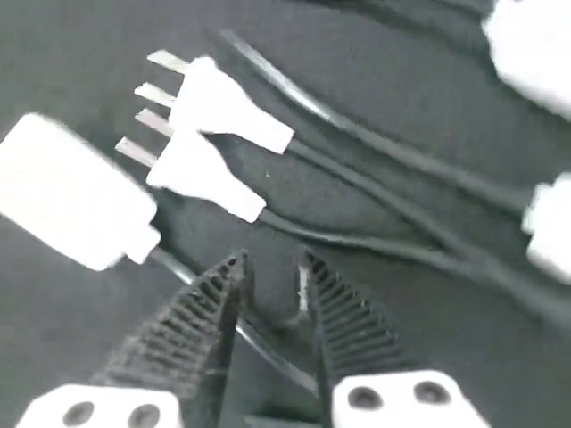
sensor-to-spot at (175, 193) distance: 14.9 centimetres.
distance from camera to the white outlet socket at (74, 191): 13.3 centimetres.
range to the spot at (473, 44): 14.5 centimetres.
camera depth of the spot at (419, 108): 14.6 centimetres.
